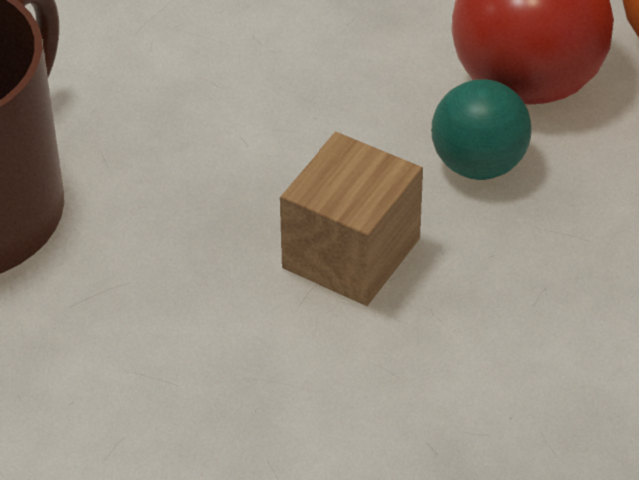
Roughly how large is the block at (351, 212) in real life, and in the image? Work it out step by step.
True span ~ 6.0 cm
Opposite edges: (320, 284), (379, 149)
Span in the image = sqrt((379 - 320)**2 + (284 - 149)**2) = 147 px
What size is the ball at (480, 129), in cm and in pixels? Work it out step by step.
True span ~ 4.2 cm
Opposite edges: (446, 165), (516, 94)
Span in the image = sqrt((516 - 446)**2 + (165 - 94)**2) = 100 px
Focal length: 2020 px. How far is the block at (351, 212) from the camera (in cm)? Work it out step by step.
Distance = focal length * true span / span in the image = 2020 * 6.0 / 147 = 82.4 cm
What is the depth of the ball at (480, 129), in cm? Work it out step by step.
Distance = focal length * true span / span in the image = 2020 * 4.2 / 100 = 84.8 cm
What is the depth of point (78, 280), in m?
0.83
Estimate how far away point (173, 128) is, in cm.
89.6
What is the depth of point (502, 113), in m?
0.84
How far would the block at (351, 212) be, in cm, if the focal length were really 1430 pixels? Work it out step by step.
Distance = focal length * true span / span in the image = 1430 * 6.0 / 147 = 58.4 cm
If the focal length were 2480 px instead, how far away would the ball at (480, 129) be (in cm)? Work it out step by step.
Distance = focal length * true span / span in the image = 2480 * 4.2 / 100 = 104.2 cm
